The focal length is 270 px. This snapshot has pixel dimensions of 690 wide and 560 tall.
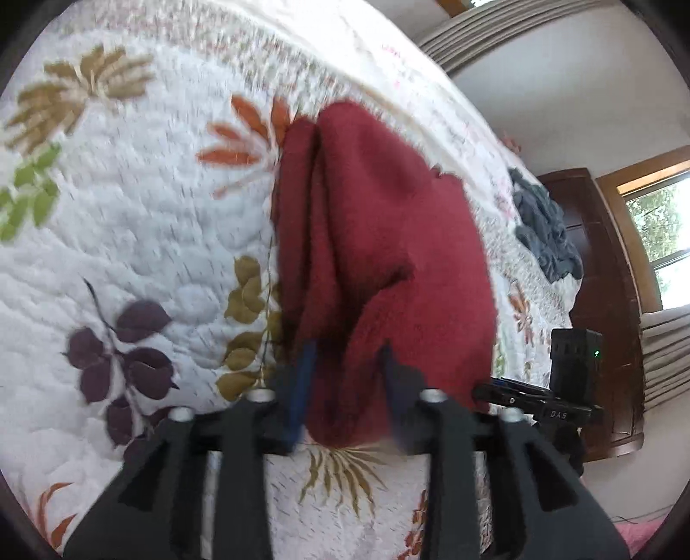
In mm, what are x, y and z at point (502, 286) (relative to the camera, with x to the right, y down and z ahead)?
(332, 7, 497)

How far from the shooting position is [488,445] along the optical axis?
0.061 m

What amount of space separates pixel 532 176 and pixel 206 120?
1.529 m

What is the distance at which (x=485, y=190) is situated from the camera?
2.010ft

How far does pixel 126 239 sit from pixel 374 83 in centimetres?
49.2

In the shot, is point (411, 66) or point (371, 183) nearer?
point (371, 183)

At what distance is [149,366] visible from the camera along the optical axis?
0.089 metres

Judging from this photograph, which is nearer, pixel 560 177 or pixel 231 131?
pixel 231 131

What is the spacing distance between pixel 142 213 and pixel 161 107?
0.278 ft

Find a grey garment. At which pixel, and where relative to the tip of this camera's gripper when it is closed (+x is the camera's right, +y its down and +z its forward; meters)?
[548,232], offset (0.859, -0.250, 0.744)

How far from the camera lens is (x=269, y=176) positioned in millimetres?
172

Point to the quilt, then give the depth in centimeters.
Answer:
(130,237), 9.7 centimeters

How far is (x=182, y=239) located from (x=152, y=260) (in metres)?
0.020

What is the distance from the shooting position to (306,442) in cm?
13.5

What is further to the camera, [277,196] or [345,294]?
[277,196]

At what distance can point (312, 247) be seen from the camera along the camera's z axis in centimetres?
15.7

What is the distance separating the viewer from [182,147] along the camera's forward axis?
0.409ft

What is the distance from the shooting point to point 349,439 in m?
0.124

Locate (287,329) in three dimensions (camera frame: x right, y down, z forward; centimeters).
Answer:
(-3.4, 2.7, 14.7)

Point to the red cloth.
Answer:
[380,241]
